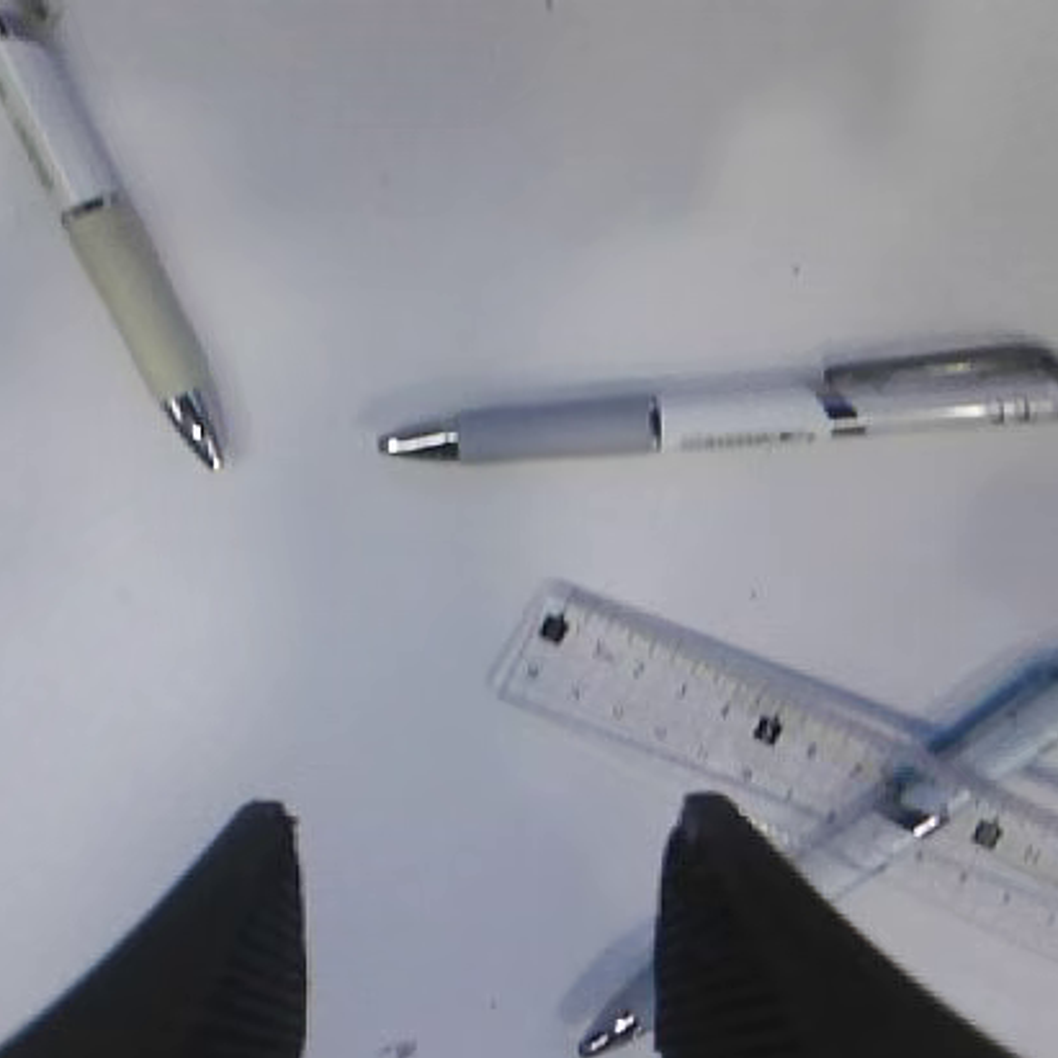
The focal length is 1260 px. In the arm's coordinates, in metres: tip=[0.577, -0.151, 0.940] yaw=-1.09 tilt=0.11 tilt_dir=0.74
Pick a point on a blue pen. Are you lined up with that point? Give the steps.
Blue pen: pixel (1010, 709)
Where the gripper would land: (480, 469)
Gap right in the image ≈ 0.111 m
Gap up in the image ≈ -0.050 m
Image right, in the arm's axes = (cos(yaw), sin(yaw)) = (cos(-1.09), sin(-1.09)) = (0.462, -0.887)
Image up, in the arm's axes = (-sin(yaw), cos(yaw)) = (0.887, 0.462)
Move = gap right × image right + gap up × image up = 0.111 × (0.462, -0.887) + (-0.050) × (0.887, 0.462) = (0.007, -0.122) m
Goal = tip + move = (0.577, -0.151) + (0.007, -0.122) = (0.584, -0.273) m
Distance to move = √(0.007² + (-0.122)²) = 0.122 m
Lined up (within 0.02 m)? 0.122 ≥ 0.02, so no
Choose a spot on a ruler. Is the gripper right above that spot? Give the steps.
Ruler: pixel (740, 724)
Where the gripper would land: (480, 469)
Gap right in the image ≈ 0.055 m
Gap up in the image ≈ -0.053 m
Image right, in the arm's axes = (cos(yaw), sin(yaw)) = (cos(-1.09), sin(-1.09)) = (0.462, -0.887)
Image up, in the arm's axes = (-sin(yaw), cos(yaw)) = (0.887, 0.462)
Move = gap right × image right + gap up × image up = 0.055 × (0.462, -0.887) + (-0.053) × (0.887, 0.462) = (-0.022, -0.073) m
Goal = tip + move = (0.577, -0.151) + (-0.022, -0.073) = (0.555, -0.224) m
Distance to move = √((-0.022)² + (-0.073)²) = 0.076 m
Lined up (within 0.02 m)? 0.076 ≥ 0.02, so no
